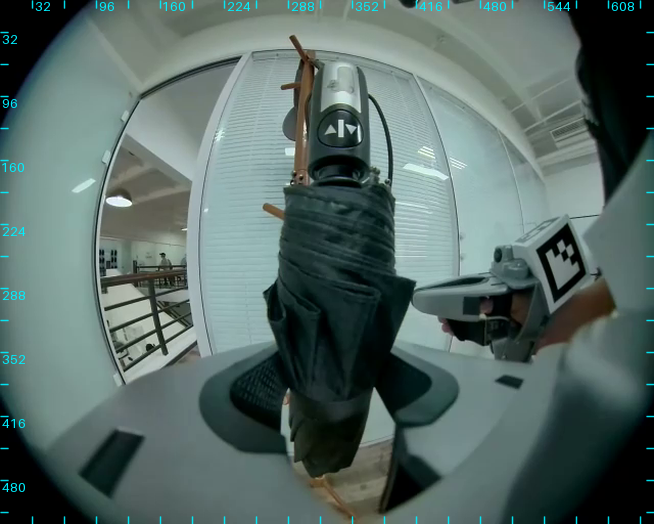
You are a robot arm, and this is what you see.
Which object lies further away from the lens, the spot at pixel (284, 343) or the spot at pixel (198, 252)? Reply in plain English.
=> I think the spot at pixel (198, 252).
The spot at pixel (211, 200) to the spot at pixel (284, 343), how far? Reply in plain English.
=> I get 629 mm.
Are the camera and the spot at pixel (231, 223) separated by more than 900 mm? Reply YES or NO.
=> NO
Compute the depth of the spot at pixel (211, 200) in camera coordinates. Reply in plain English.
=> 467 mm or so.
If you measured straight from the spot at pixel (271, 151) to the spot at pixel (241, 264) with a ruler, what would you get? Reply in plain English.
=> It comes to 447 mm.
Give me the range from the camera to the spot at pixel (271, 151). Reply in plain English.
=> Depth: 509 mm.
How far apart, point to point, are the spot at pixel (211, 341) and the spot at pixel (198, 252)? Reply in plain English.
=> Roughly 334 mm.
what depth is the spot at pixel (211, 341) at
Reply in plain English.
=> It's 461 mm away.
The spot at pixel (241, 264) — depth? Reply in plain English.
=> Depth: 497 mm.
